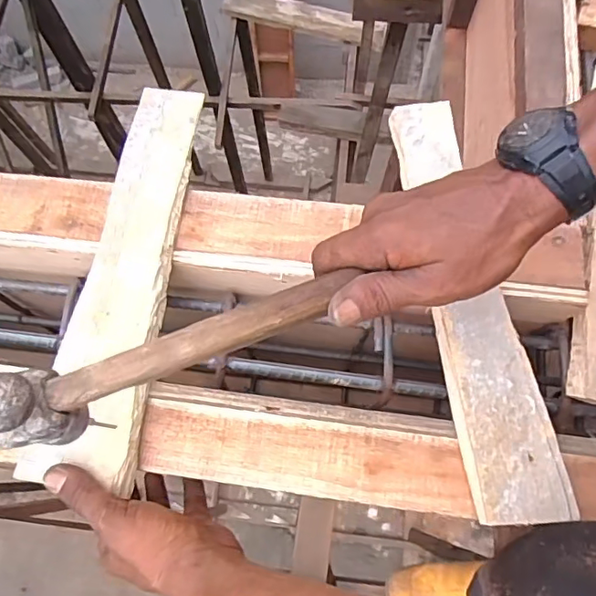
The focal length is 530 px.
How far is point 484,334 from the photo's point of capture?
408 mm

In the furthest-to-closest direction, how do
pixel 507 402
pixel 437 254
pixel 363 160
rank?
pixel 363 160
pixel 507 402
pixel 437 254

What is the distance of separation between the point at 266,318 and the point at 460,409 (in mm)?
181

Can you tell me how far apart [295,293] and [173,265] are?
18.5 centimetres

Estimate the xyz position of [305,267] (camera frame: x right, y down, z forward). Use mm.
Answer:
(6, -25, 447)

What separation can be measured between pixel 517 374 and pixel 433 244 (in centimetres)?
16.7

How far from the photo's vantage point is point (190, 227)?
0.462 metres

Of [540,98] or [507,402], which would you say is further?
[540,98]

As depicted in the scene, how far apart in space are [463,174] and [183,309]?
0.933ft

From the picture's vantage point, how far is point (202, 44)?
2.027 m

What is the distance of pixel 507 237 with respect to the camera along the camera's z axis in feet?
0.944

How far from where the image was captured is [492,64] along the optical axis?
800 mm

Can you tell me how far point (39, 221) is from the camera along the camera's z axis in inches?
18.39

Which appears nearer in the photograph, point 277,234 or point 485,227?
point 485,227

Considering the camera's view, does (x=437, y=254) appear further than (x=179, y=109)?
No

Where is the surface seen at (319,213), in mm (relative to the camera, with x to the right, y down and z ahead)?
(19, -74, 461)

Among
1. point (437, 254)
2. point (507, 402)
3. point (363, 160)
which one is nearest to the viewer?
point (437, 254)

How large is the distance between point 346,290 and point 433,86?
2319 mm

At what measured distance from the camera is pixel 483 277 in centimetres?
29.0

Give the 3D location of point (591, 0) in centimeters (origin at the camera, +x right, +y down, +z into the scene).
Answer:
(31.1, -31.5, 55.7)

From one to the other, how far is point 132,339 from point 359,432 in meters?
0.189

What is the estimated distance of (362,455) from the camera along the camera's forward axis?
402mm

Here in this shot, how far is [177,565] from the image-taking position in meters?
0.333
